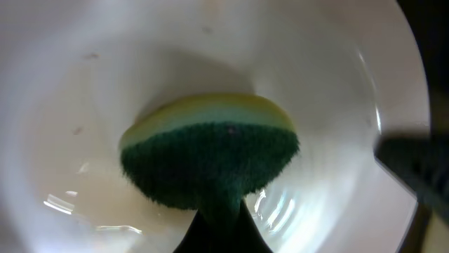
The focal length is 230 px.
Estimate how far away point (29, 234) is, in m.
0.080
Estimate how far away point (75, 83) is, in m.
0.077
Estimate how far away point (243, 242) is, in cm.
6.0
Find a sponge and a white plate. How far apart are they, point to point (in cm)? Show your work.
Sponge: pixel (212, 146), depth ~ 8.0 cm
White plate: pixel (103, 57), depth ~ 7.8 cm
Offset in the image plane ~ 4.9 cm
Depth offset = 8.0 - 7.8 = 0.2 cm
Distance = sqrt(offset in the image plane**2 + depth offset**2) = sqrt(4.9**2 + 0.2**2) = 4.9 cm
